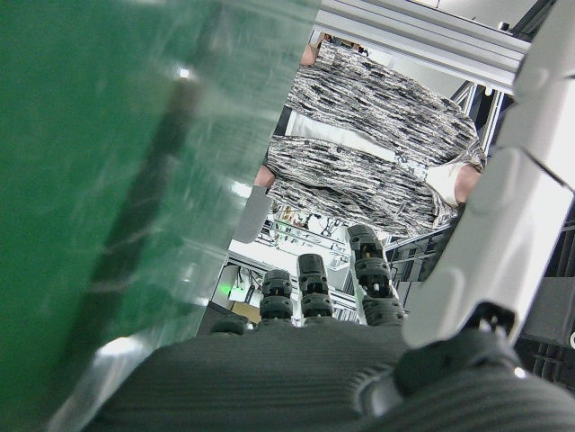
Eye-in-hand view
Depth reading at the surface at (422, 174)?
133.8 cm
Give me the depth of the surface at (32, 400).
8.1 cm
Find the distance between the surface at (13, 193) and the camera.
5.5 cm
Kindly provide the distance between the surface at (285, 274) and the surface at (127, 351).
12.5 cm
